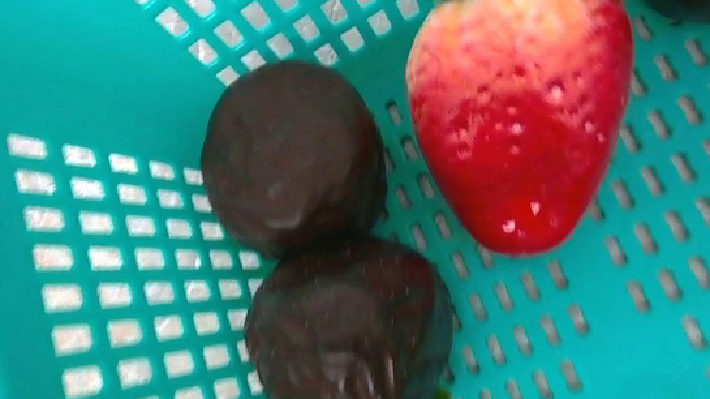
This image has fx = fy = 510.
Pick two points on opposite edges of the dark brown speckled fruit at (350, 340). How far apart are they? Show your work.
Actual size ≈ 5.6 cm
Edge pixels: (254, 365), (450, 316)
Size in pixels = √((450 − 254)² + (365 − 316)²) = 202 px
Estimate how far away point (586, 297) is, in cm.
15.5
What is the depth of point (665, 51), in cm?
15.3
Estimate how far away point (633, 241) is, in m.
0.151
